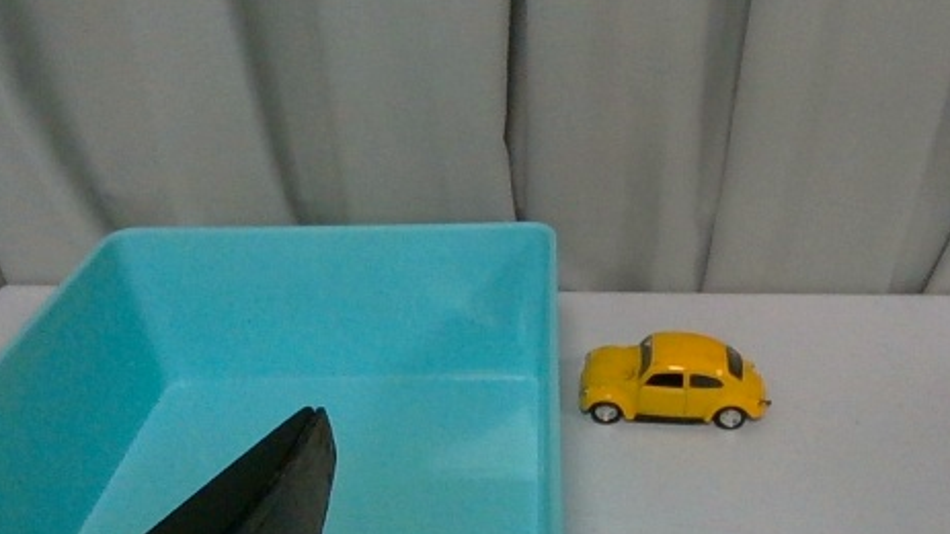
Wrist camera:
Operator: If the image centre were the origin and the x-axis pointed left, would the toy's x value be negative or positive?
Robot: negative
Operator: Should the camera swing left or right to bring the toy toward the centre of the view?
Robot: right
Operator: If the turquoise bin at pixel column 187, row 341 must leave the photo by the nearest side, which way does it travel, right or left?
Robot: left
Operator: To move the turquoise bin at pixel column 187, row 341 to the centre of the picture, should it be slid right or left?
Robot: right
